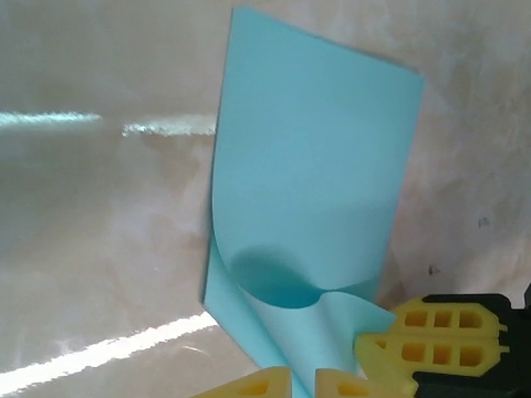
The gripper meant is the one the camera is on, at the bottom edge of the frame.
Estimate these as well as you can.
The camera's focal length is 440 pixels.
How far does the paper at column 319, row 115 lie from the point of view of this shot? -> 16.4cm
In the wrist camera's image, what's the vertical gap between the paper and the gripper's pointing direction? -> Up 3.9cm
how much left or right till im lined up with the paper -> Right 0.5cm
